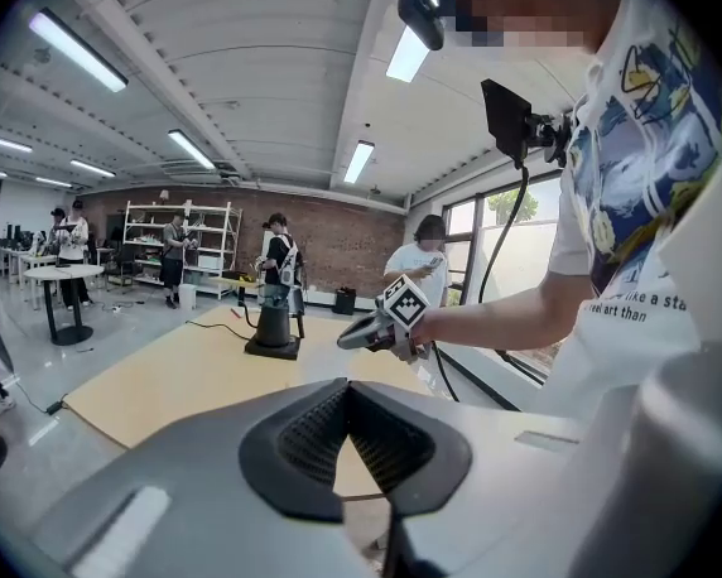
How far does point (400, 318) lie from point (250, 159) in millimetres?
4252

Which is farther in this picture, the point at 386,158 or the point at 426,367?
the point at 386,158

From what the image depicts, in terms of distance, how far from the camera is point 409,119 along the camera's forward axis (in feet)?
5.675

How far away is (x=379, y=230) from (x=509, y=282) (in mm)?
3013

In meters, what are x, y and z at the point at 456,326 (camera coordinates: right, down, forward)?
(0.182, 0.071, 0.344)

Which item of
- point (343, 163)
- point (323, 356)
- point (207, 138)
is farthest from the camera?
point (343, 163)

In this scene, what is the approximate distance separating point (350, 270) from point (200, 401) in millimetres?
4189

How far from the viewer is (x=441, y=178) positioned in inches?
118.25

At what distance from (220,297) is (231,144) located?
2.873m

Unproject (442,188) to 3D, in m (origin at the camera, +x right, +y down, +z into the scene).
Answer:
(1.441, -1.745, 3.002)

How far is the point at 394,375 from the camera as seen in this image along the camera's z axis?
68.1cm

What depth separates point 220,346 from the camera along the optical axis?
1.945ft

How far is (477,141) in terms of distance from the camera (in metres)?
1.829

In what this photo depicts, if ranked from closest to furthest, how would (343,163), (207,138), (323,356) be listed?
(323,356), (207,138), (343,163)

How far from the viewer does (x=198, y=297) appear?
3.125 m

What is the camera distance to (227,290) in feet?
12.175

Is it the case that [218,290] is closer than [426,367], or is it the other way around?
[426,367]

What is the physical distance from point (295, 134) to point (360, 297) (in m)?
3.548

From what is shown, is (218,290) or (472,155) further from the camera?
(218,290)

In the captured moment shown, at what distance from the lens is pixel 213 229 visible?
10.308 ft

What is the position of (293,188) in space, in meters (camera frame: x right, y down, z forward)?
(-1.366, -2.081, 3.511)

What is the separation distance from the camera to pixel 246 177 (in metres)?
3.427

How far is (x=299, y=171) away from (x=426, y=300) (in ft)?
13.517
